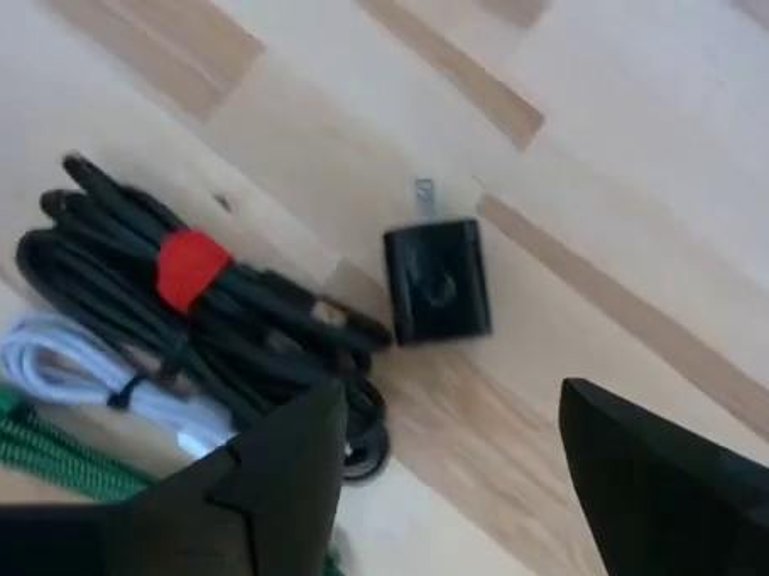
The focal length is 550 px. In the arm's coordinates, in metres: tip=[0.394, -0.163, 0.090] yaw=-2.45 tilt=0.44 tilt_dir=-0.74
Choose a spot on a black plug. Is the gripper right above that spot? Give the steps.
Black plug: pixel (438, 282)
Where the gripper would land: (452, 382)
Gap right in the picture: about -0.004 m
Gap up in the picture: about 0.032 m
Picture right, in the arm's axes = (cos(yaw), sin(yaw)) = (cos(-2.45), sin(-2.45)) = (-0.770, -0.638)
Picture up, in the arm's axes = (-sin(yaw), cos(yaw)) = (0.638, -0.770)
Move = gap right * picture right + gap up * picture up = -0.004 * (-0.770, -0.638) + 0.032 * (0.638, -0.770) = (0.023, -0.022) m
Target = tip + move = (0.394, -0.163) + (0.023, -0.022) = (0.417, -0.185) m
Distance to move = sqrt(0.023^2 + (-0.022)^2) = 0.032 m
Lined up (within 0.02 m)? 0.032 >= 0.02, so no
